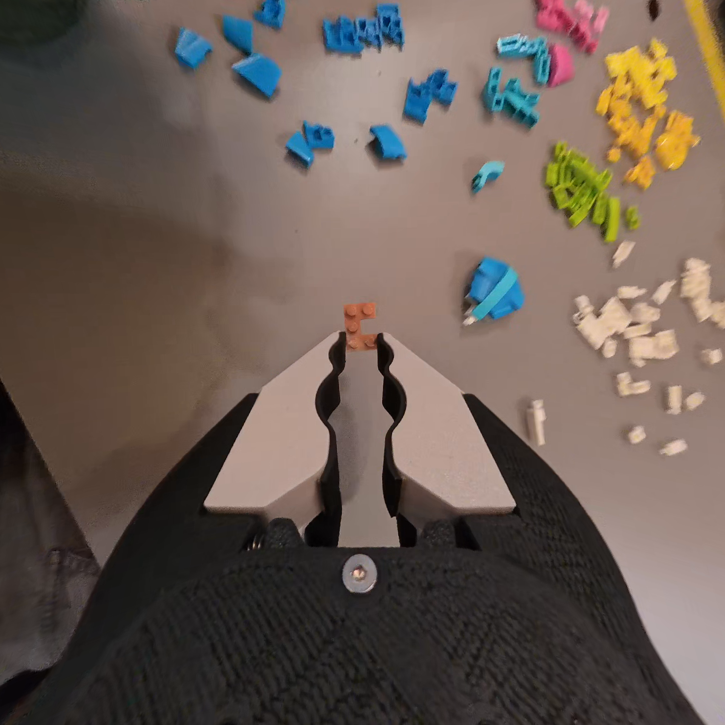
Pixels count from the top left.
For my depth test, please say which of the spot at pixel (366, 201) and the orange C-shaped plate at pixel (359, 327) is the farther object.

spot at pixel (366, 201)

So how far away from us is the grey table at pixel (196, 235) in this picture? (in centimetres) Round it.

17

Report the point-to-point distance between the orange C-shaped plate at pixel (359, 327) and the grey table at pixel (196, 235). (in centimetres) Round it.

11

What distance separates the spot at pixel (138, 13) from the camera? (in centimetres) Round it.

17

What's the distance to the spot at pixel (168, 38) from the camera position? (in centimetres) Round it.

17

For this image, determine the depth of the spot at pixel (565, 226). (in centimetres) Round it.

23

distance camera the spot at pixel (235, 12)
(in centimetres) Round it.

18

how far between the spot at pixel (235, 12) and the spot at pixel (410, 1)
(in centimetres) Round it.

12

